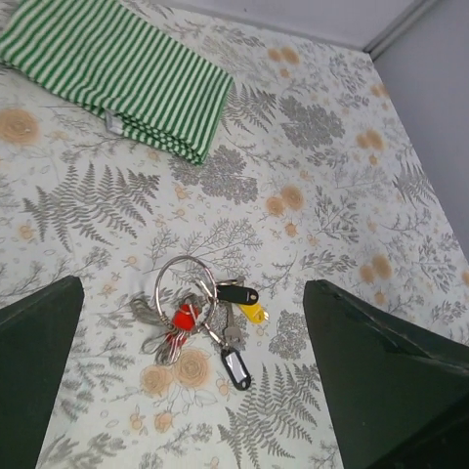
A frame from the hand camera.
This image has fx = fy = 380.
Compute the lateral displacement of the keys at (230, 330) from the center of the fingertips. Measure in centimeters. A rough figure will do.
Right by 4 centimeters.

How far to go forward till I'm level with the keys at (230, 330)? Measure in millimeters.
~113 millimeters.

